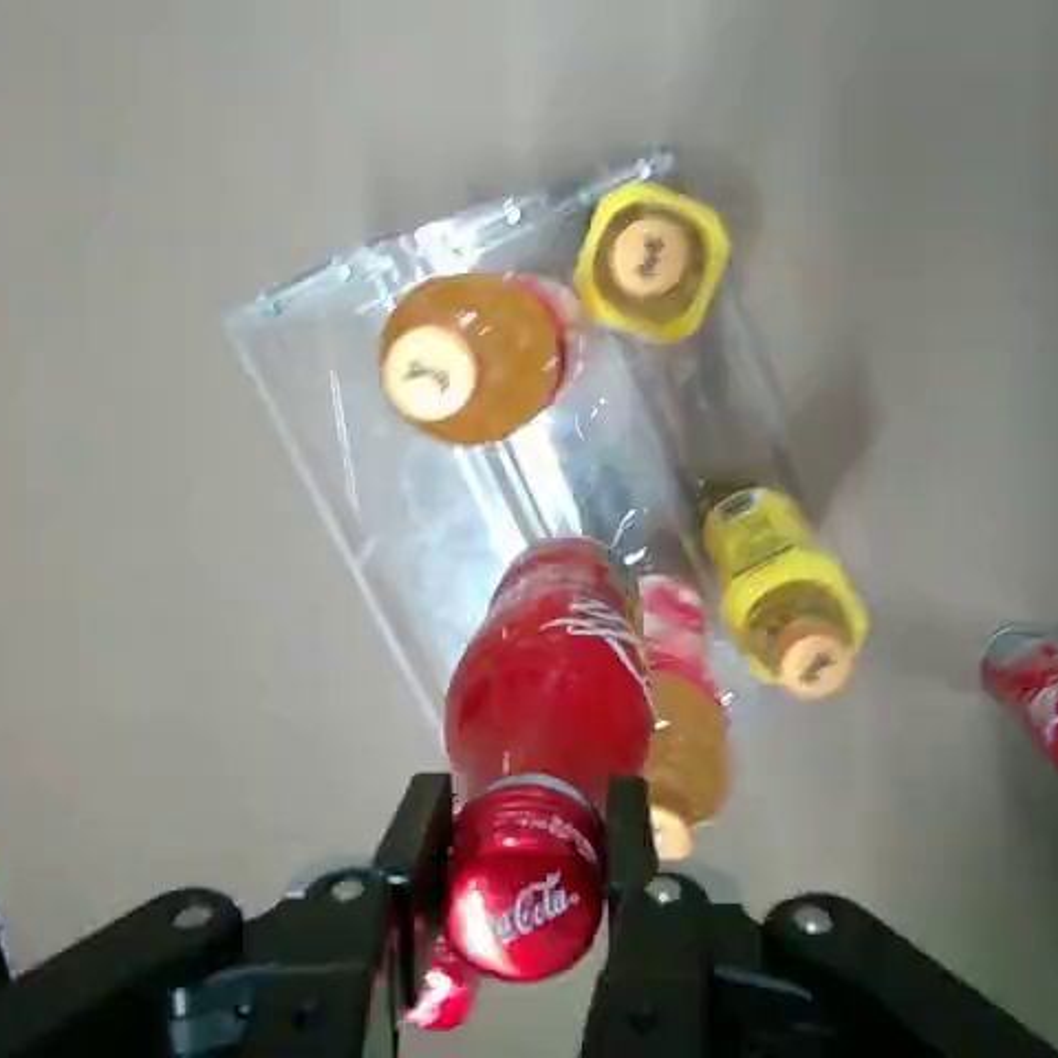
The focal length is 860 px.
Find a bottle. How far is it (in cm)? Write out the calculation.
Pixel: (552, 717)
Edges: (450, 759), (644, 759)
Apparent size = 644 − 450 = 194 px
True size ≈ 4.0 cm
Distance from the camera = focal length × true size / apparent size = 860 × 4.0 / 194 = 17.7 cm
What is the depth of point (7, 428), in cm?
60.6
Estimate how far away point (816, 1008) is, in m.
0.095
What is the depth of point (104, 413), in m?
0.596
